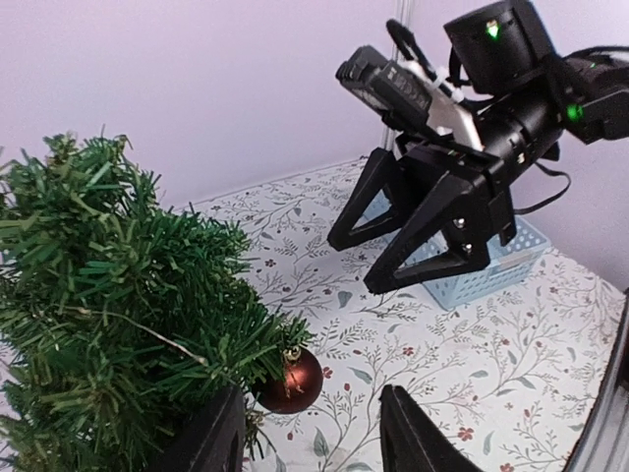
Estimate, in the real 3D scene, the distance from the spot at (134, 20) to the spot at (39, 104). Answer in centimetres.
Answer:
20.4 cm
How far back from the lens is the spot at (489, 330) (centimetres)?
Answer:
39.8 cm
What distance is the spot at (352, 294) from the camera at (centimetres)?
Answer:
45.2 cm
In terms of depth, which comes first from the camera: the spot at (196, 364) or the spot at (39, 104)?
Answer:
the spot at (196, 364)
